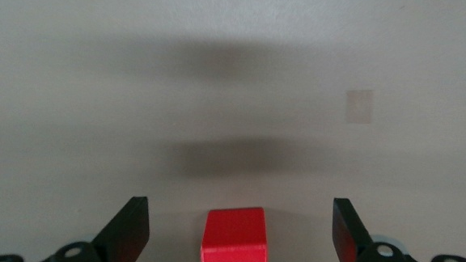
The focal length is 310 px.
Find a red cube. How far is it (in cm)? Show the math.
Position in the image: (234, 240)
Endpoints: (201, 242), (267, 242)
Size in pixels = 267 - 201 = 66 px
Real size: about 5.0 cm
Depth = focal length * real size / size in pixels = 310 * 5.0 / 66 = 23.5 cm
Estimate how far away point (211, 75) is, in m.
0.254
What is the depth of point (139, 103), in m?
0.255
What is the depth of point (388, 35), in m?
0.257
